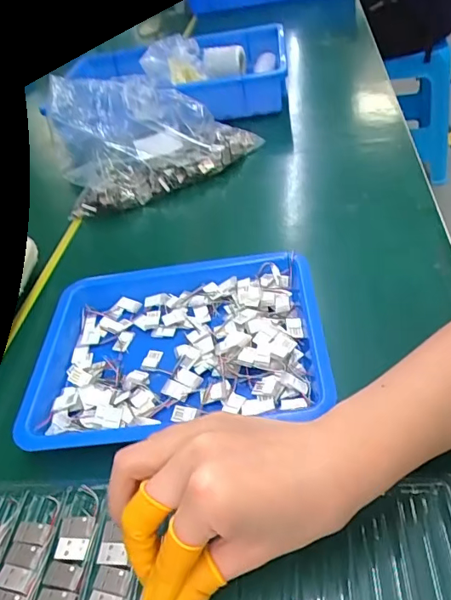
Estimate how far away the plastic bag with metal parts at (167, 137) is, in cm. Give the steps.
Endpoints: (53, 137), (262, 139)
Actual size ≈ 27.9 cm
Size in the image = √((262 - 53)² + (139 - 137)²) = 209 px
Focal length ≈ 480 px
Distance = focal length · actual size / size in the image = 480 · 27.9 / 209 = 64.1 cm
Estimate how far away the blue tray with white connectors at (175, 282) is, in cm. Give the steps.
Endpoints: (12, 427), (336, 387)
Actual size ≈ 25.2 cm
Size in the image = √((336 - 12)² + (427 - 387)²) = 326 px
Distance = focal length · actual size / size in the image = 480 · 25.2 / 326 = 37.1 cm
